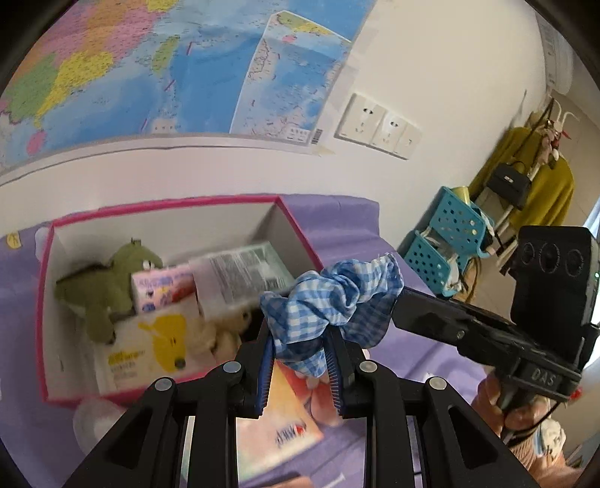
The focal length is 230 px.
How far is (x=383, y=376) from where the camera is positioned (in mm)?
69

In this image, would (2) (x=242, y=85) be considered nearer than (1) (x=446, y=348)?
Yes

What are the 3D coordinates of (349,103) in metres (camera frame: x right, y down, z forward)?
(0.076, -0.248, 0.297)

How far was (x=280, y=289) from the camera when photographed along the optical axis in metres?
0.206

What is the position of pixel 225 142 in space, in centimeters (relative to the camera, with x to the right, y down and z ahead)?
(-9.9, -15.7, 26.5)

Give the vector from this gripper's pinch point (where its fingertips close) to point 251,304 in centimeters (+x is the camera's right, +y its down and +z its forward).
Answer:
(-4.1, 0.1, 5.8)

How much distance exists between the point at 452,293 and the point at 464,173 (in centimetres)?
49.3

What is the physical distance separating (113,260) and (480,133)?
101.2 cm

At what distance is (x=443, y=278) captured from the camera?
2.461ft

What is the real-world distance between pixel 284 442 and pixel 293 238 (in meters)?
0.208

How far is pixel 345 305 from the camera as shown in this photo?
0.118 m

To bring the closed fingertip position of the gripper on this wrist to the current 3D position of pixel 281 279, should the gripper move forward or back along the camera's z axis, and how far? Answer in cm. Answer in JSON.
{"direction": "forward", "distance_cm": 8.3}

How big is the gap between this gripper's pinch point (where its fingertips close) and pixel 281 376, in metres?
0.086

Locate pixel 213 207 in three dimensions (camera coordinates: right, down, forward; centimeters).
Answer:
(-9.8, -5.9, 24.0)

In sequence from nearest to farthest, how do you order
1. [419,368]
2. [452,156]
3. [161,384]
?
[161,384] → [419,368] → [452,156]

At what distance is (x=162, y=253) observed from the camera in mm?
245

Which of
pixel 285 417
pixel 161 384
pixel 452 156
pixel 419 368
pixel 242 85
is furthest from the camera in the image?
pixel 452 156

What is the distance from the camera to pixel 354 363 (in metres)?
0.081

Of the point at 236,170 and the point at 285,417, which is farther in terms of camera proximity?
the point at 236,170

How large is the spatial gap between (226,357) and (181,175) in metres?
0.238

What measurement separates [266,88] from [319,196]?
0.767 ft

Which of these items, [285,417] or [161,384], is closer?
[161,384]

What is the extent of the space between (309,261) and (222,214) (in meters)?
0.115

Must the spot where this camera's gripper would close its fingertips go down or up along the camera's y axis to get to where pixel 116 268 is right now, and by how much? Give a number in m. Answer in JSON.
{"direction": "up", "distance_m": 0.027}

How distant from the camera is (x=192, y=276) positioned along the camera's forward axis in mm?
196

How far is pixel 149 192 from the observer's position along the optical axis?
0.829 feet

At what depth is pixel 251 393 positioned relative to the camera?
0.222ft
